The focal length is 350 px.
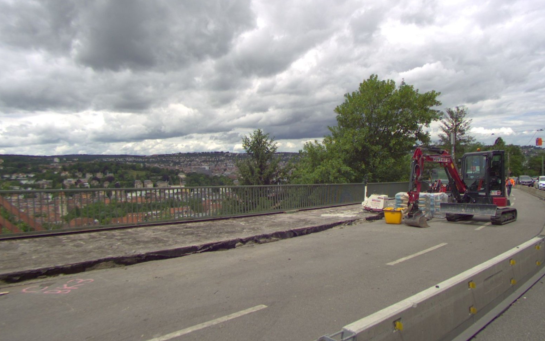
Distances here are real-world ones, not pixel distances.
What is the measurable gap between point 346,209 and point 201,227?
24.7 ft

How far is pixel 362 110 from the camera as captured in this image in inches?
1013

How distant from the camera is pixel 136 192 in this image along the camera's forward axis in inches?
378

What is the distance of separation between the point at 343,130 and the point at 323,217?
17651mm

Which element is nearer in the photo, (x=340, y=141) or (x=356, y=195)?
(x=356, y=195)

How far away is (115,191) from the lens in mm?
9113

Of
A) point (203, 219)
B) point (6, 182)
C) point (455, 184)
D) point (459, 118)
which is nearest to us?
point (203, 219)

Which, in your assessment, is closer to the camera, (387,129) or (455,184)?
(455,184)

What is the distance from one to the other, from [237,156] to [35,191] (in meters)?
25.6

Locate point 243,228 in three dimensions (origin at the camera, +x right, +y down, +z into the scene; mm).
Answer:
(-816, 1565, 9864)

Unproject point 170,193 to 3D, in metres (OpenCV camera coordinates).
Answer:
(-3.02, 0.66, 10.31)

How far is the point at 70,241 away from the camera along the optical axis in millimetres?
7599

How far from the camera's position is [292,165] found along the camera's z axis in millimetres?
33093

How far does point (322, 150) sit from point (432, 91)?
880cm

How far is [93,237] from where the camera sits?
808 cm

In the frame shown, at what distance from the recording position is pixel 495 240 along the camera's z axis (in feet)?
27.5

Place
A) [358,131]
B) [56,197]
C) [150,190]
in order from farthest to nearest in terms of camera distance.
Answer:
[358,131]
[150,190]
[56,197]

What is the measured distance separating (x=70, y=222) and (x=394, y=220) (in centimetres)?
975

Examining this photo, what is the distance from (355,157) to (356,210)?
1241 cm

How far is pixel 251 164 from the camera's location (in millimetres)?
29846

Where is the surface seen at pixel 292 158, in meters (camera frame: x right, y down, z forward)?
(1.93, -1.08, 32.80)

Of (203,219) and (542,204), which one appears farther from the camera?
(542,204)

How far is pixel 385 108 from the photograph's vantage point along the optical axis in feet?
81.7
